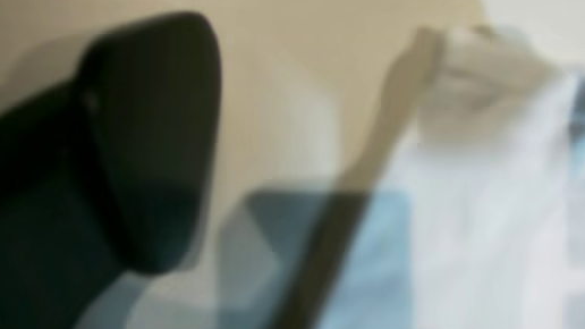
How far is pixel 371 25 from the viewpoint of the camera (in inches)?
5.00

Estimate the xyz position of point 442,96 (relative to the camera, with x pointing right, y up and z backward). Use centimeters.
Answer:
(3.2, 1.4, -12.9)

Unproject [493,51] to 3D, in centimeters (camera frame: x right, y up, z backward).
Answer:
(4.4, 2.4, -12.8)

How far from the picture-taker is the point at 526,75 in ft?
0.42

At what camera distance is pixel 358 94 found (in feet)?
0.42

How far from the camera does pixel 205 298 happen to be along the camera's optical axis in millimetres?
134

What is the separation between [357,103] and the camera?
12.9 cm

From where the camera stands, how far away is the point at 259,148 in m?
0.13

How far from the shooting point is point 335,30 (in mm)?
127

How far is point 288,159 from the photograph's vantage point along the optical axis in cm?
13.0

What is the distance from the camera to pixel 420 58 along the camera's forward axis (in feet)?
0.42

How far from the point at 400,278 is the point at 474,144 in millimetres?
33

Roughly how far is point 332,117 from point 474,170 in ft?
0.11

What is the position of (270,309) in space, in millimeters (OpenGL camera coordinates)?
(-3, -29, -134)
